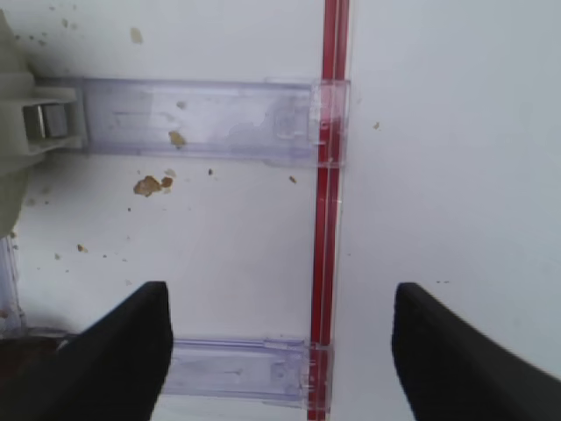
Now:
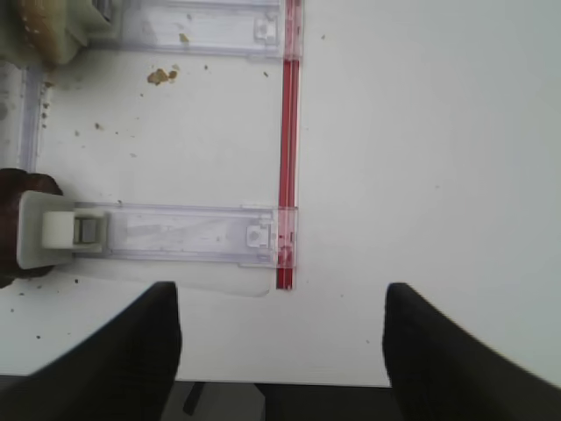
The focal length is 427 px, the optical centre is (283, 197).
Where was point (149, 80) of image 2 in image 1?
[136, 190]
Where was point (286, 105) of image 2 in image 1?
[320, 225]
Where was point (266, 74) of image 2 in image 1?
[293, 179]
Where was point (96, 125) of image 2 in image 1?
[79, 247]
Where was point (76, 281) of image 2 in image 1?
hidden
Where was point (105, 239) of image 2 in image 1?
hidden
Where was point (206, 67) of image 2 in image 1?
[211, 172]
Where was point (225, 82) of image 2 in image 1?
[237, 193]
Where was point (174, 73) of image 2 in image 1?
[169, 180]
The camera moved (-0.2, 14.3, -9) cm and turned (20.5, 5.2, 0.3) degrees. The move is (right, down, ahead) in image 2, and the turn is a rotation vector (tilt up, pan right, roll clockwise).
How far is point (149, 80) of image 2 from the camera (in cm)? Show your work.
Same point in image 1: (136, 190)
Lens distortion: small
With the camera's turn undone = (136, 190) rotated by (-20.5, -5.2, -0.3) degrees = (80, 353)
Shift in y = 353 - 80 = 273 px
Pixels from centre = 353 - 197 = 156 px
Depth = (focal length * move down - pixels from centre * move ahead) / shift = (427 * 14.3 - 156 * (-9)) / 273 = (6106.1 - (-1404)) / 273 = 7510.1 / 273 = 27.5 cm
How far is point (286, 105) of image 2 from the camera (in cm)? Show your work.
Same point in image 1: (320, 225)
Lens distortion: small
With the camera's turn undone = (320, 225) rotated by (-20.5, -5.2, -0.3) degrees = (283, 389)
Shift in y = 389 - 105 = 284 px
Pixels from centre = 389 - 197 = 192 px
Depth = (focal length * move down - pixels from centre * move ahead) / shift = (427 * 14.3 - 192 * (-9)) / 284 = (6106.1 - (-1728)) / 284 = 7834.1 / 284 = 27.6 cm
